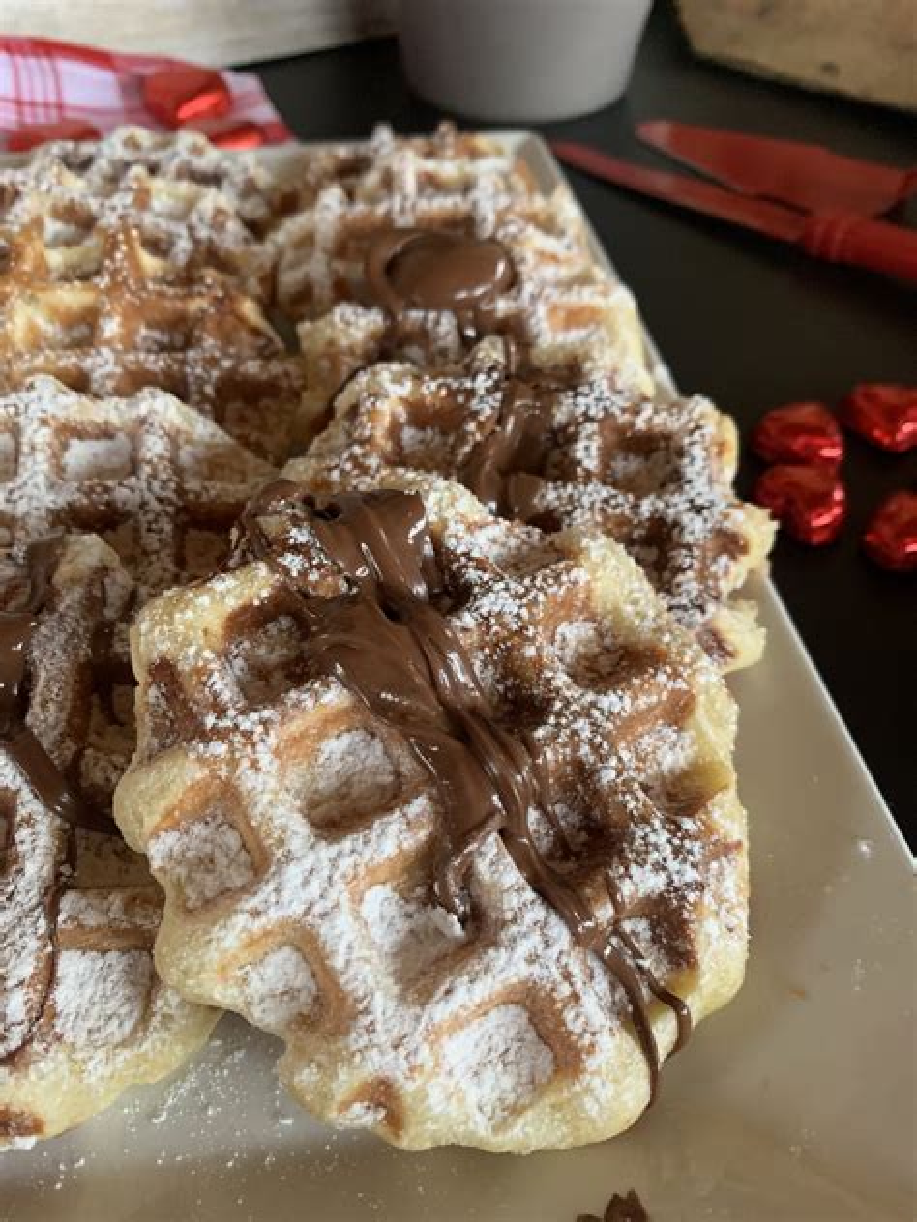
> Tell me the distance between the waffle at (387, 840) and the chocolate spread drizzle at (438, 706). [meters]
0.022
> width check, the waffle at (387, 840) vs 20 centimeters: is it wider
no
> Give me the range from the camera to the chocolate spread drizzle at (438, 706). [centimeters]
26.8
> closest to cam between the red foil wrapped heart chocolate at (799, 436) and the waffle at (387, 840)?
waffle
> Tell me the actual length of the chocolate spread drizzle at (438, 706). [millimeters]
108
